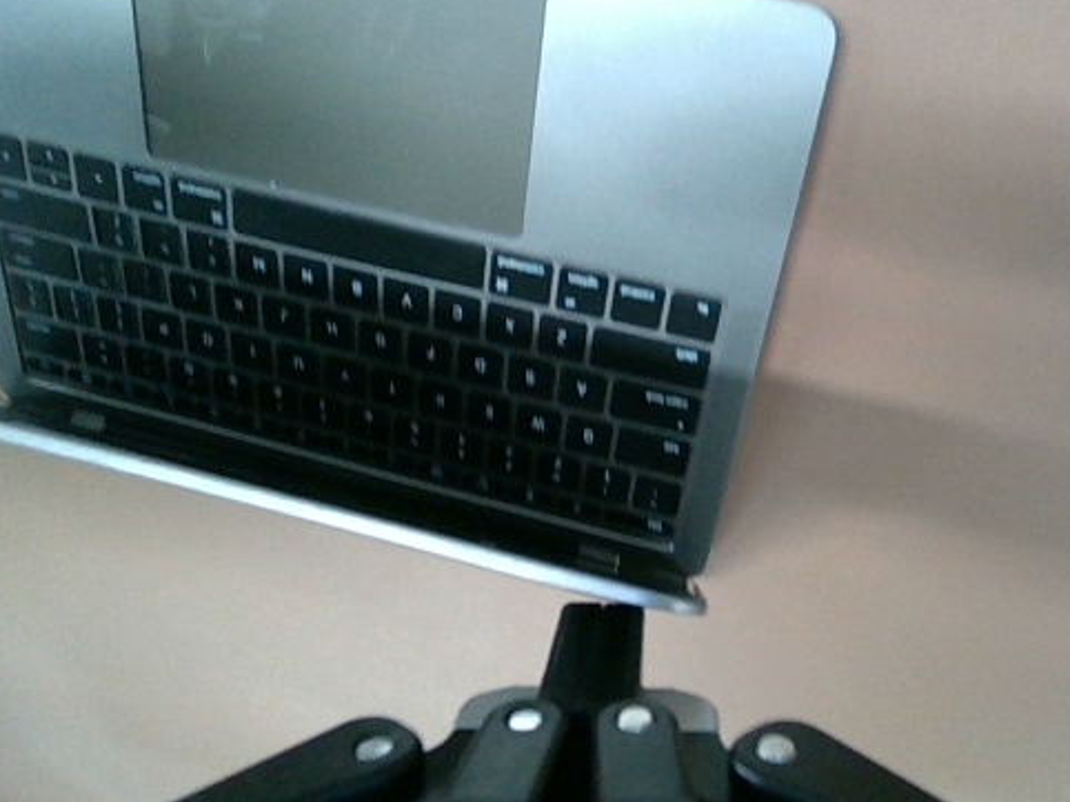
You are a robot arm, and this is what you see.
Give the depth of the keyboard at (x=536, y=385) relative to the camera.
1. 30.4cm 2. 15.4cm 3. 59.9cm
1
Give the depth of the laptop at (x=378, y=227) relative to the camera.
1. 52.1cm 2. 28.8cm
2
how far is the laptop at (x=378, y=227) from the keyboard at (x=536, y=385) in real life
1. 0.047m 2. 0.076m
2
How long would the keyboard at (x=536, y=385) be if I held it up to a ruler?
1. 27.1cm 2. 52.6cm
1
